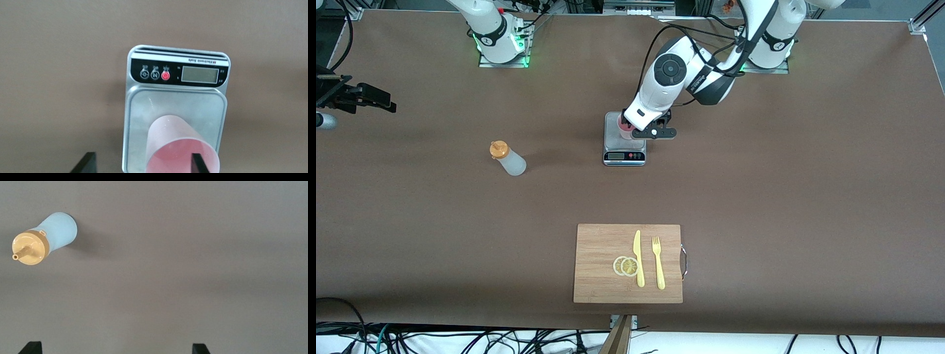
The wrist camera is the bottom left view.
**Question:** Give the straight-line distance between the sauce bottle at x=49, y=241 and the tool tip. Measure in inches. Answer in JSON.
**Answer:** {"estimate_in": 11.7}

